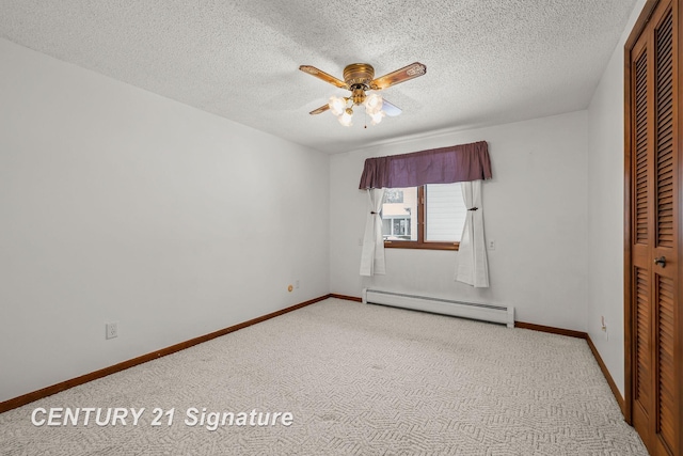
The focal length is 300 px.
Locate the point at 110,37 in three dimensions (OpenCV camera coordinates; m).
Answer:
(-1.51, -1.24, 1.99)

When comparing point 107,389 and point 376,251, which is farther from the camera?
point 376,251

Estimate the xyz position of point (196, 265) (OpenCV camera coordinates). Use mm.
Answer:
(-1506, 389, 3170)

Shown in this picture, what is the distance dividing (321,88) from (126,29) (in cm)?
140

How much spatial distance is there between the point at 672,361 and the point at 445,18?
204cm

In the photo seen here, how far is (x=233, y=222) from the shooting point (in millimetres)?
3553

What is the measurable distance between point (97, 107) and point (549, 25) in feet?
10.8

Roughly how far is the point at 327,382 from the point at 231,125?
114 inches

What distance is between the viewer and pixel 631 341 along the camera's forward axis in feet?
5.82

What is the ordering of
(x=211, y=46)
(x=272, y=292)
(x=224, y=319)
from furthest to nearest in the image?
(x=272, y=292) > (x=224, y=319) > (x=211, y=46)

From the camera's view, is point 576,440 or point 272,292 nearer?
point 576,440

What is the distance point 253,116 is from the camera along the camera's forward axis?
134 inches

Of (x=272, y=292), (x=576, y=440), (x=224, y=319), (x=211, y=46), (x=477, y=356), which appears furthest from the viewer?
(x=272, y=292)

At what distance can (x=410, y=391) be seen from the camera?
2.21 meters

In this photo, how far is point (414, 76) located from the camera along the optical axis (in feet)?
6.25

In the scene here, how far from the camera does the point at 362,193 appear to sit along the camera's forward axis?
4801mm

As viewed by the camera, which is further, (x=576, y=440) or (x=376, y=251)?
(x=376, y=251)

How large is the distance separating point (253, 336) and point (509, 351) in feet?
8.50

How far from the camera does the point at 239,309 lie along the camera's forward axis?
361cm

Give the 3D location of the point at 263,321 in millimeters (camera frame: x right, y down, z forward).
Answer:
(-990, 1186, 3842)

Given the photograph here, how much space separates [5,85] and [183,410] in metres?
2.43

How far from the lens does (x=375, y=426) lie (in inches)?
71.3

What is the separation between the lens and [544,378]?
93.0 inches
